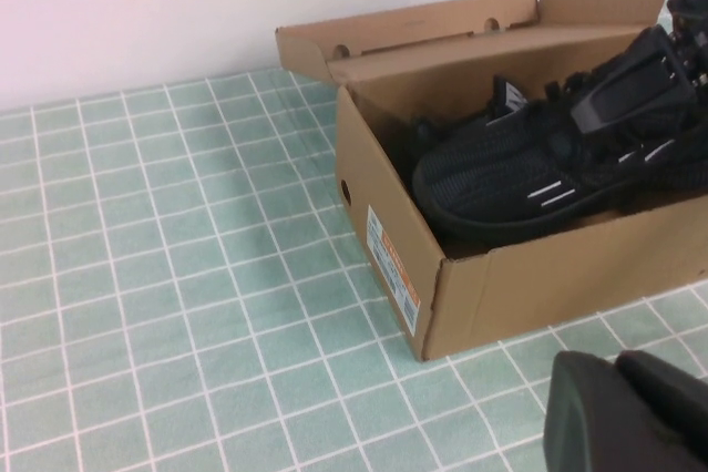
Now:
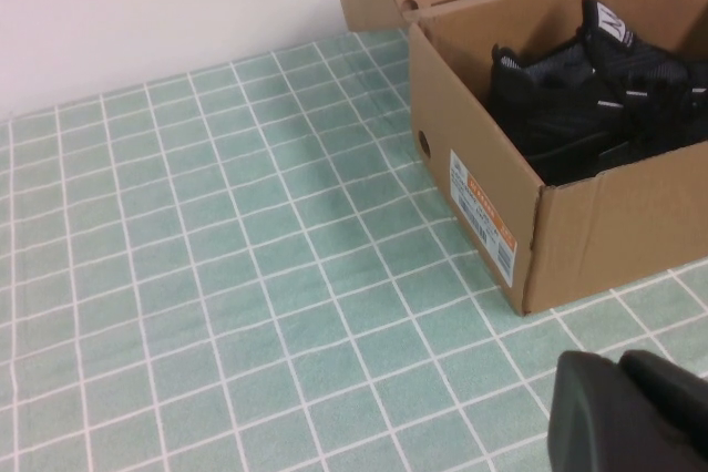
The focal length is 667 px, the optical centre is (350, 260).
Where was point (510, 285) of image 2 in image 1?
[412, 334]
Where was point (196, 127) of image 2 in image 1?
[128, 151]
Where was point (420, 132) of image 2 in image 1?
[343, 181]
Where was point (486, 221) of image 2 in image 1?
[396, 275]
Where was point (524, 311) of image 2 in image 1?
[423, 358]
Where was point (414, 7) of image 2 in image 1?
[346, 54]
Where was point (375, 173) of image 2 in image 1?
[298, 213]
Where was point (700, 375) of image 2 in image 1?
hidden
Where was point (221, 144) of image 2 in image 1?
[151, 171]
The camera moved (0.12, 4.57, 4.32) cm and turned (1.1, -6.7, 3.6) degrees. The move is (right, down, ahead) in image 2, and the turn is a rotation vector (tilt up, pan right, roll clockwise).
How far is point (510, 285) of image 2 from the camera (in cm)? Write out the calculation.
Match in image 1: (412, 334)
Lens distortion: small
With the camera's turn undone = (412, 334) rotated by (-1.1, 6.7, -3.6) degrees = (497, 342)
Parallax in y = 342 - 285 = 57 px
Pixels from centre = 342 - 260 = 82 px
Depth = (focal length * move down - pixels from centre * move ahead) / parallax = (667 * 4.57 - 82 * 4.32) / 57 = (3048.19 - 354.24) / 57 = 2693.95 / 57 = 47.3 cm
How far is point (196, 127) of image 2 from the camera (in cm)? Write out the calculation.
Match in image 1: (128, 151)
Lens distortion: small
With the camera's turn undone = (128, 151) rotated by (-1.1, 6.7, -3.6) degrees = (206, 179)
Parallax in y = 179 - 127 = 52 px
Pixels from centre = 179 - 260 = -81 px
Depth = (focal length * move down - pixels from centre * move ahead) / parallax = (667 * 4.57 - (-81) * 4.32) / 52 = (3048.19 - (-349.92)) / 52 = 3398.11 / 52 = 65.3 cm
